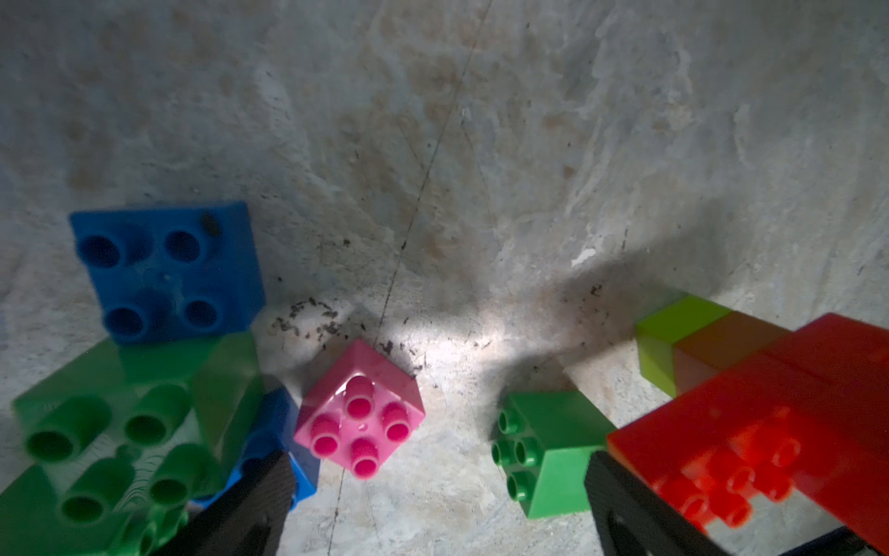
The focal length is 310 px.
To focus on the green brick at <553, 447> instead of the blue brick at <168, 269>, should a photographer set the lens farther or nearer?
A) farther B) nearer
A
In the camera's view, which way would the blue brick at <168, 269> need to slide to line up with the pink square brick at <361, 424>: right or left?
A) left B) right
B
Moving a pointer leftward across the image, is the blue brick at <168, 269> reached after the pink square brick at <361, 424>?
A) yes B) no
A
Would a camera move just long enough to touch the blue brick at <168, 269> be too short to touch the green brick at <553, 447>?
A) no B) yes
B
If the next step is grabbing the green brick at <553, 447>, which way, right or left in the camera image, should the gripper head?
A) left B) right
B
